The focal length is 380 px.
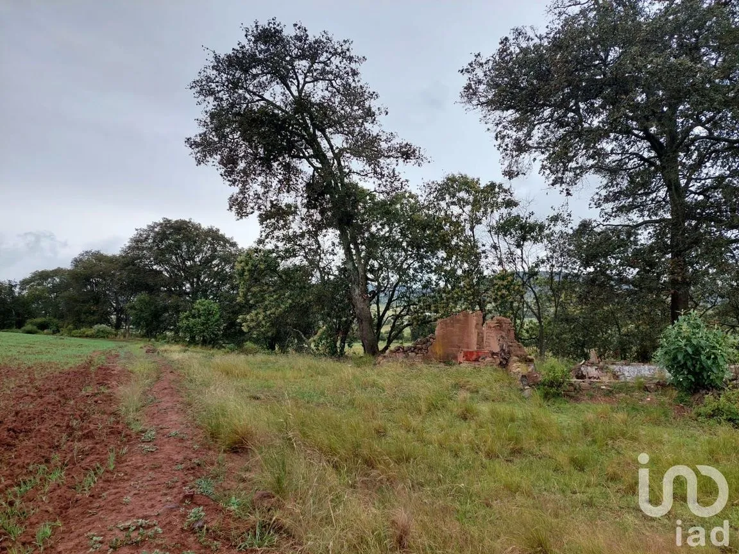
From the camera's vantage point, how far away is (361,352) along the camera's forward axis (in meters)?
20.3

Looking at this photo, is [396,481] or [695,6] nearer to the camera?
[396,481]

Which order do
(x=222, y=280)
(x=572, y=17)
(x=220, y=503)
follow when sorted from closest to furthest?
1. (x=220, y=503)
2. (x=572, y=17)
3. (x=222, y=280)

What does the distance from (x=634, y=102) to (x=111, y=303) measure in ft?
146

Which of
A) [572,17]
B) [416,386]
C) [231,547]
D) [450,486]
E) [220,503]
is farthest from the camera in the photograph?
[572,17]

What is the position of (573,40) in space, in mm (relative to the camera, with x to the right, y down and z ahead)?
(5628, -6550, 10500)

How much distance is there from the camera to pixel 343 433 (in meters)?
4.73

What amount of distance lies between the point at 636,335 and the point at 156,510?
20058 millimetres

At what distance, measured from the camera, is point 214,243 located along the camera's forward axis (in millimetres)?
34062

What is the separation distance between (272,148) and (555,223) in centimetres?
1282

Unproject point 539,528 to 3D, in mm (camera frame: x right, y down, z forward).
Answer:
(1273, 1882, 2840)

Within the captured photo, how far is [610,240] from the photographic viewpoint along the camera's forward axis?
1211 centimetres

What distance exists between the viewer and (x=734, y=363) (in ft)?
26.0

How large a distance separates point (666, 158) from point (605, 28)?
13.7ft

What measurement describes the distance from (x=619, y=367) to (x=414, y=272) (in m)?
9.19

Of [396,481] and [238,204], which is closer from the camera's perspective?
[396,481]

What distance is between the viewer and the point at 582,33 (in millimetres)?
10406

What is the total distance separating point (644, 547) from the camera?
2.62m

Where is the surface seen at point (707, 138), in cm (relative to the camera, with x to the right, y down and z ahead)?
(959, -394, 1077)

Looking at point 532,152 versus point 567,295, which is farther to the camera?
point 567,295

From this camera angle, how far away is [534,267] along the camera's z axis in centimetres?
1817

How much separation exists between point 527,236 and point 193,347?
66.3ft

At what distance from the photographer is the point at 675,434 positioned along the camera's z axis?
5.39 m
